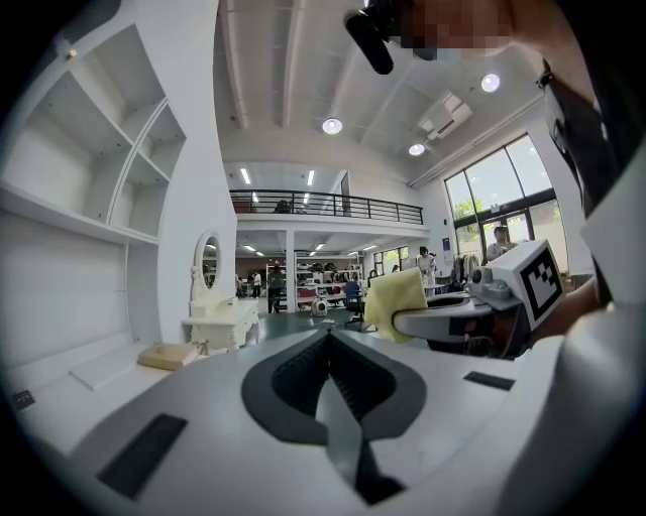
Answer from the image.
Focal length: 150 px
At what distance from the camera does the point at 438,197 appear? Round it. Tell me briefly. It's 16 feet away.
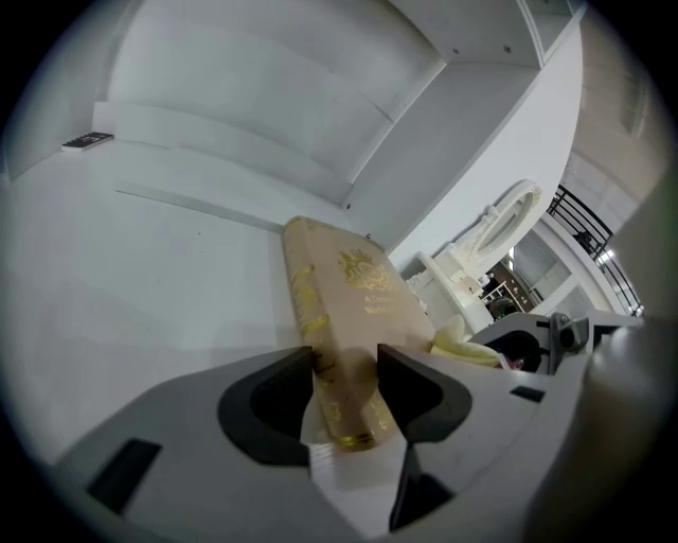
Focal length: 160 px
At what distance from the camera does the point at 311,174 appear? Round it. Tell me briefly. It's 1 foot away.
